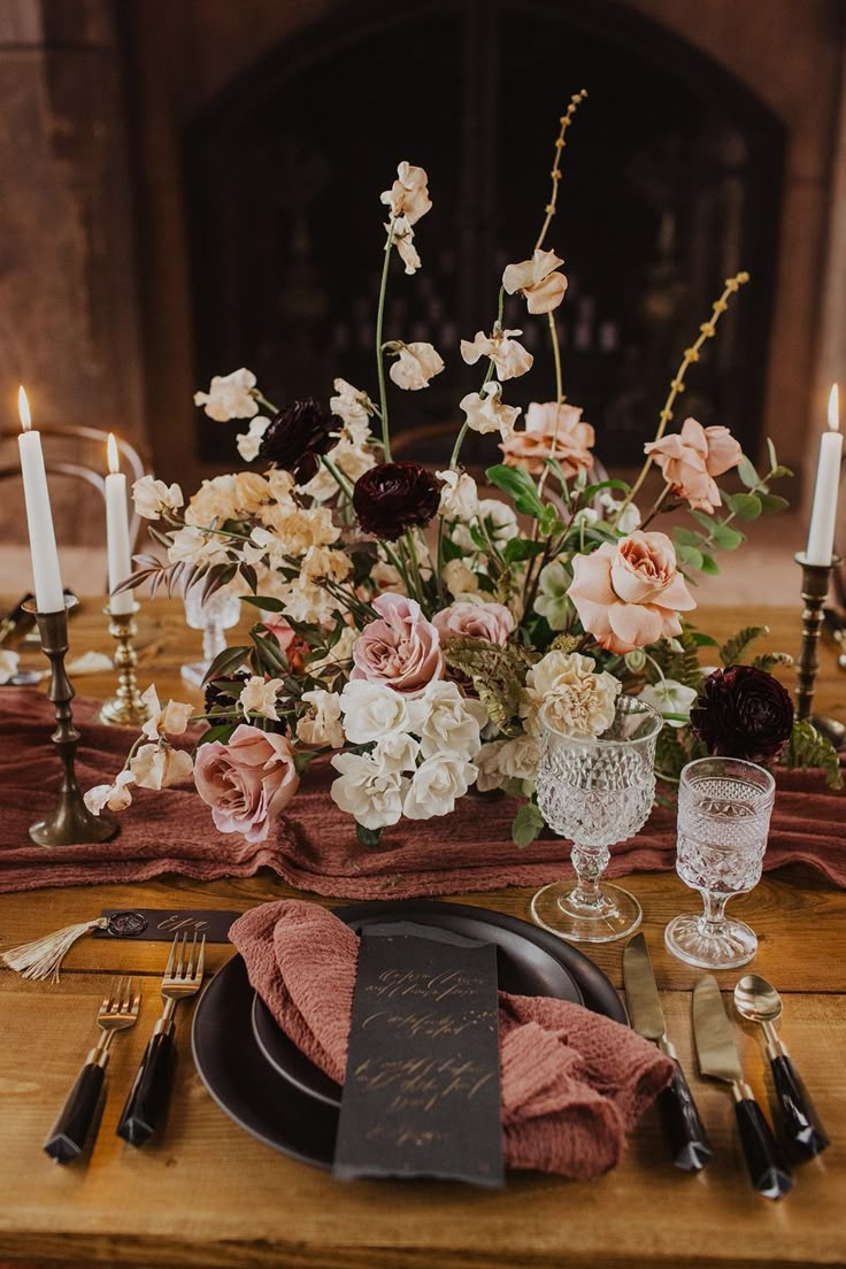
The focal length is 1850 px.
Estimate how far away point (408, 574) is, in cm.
147.6
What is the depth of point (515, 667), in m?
1.387
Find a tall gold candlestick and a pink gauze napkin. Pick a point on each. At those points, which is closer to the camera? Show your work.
Tall gold candlestick: at (64, 743), depth ≈ 147.0 cm
Pink gauze napkin: at (538, 1045), depth ≈ 117.0 cm
Depths: 117.0 < 147.0
Closer: pink gauze napkin
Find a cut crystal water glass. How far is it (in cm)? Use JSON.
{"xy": [595, 816], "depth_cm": 132.9}
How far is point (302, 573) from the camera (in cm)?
141.4
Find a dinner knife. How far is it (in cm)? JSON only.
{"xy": [656, 1031], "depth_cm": 122.9}
